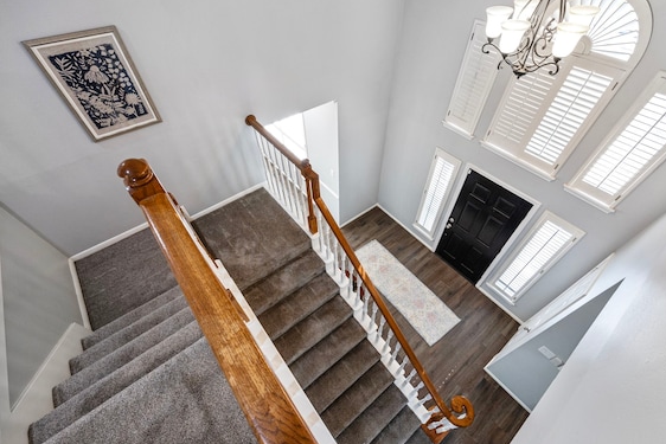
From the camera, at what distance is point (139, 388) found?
154 cm

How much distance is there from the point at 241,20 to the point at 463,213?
359 cm

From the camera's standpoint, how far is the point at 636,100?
2.35 m

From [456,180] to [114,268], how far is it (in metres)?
4.12

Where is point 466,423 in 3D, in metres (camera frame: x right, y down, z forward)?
(1.11, 1.68, 2.42)

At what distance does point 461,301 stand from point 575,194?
7.37ft

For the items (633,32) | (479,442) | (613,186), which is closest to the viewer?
(633,32)

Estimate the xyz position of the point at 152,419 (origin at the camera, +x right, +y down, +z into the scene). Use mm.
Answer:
(-875, 964, 1462)

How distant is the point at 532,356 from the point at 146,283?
13.2ft

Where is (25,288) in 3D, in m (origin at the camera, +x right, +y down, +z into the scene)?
(-2.03, 0.44, 2.03)

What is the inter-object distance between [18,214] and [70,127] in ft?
2.57

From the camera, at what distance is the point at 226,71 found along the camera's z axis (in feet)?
8.73

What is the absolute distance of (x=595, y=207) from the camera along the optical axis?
2900 millimetres

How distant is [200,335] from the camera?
6.17 ft

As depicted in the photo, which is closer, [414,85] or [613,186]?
[613,186]

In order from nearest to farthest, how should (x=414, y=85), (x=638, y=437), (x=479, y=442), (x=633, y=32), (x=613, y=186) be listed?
(x=638, y=437) < (x=633, y=32) < (x=613, y=186) < (x=479, y=442) < (x=414, y=85)

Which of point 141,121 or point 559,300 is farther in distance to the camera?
point 559,300

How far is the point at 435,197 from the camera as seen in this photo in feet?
15.1

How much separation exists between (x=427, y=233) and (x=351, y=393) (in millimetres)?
3098

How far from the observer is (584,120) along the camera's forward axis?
2.70 metres

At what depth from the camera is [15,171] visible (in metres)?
2.14

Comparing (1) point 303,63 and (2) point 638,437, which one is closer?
(2) point 638,437

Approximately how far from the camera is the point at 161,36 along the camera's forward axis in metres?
2.23
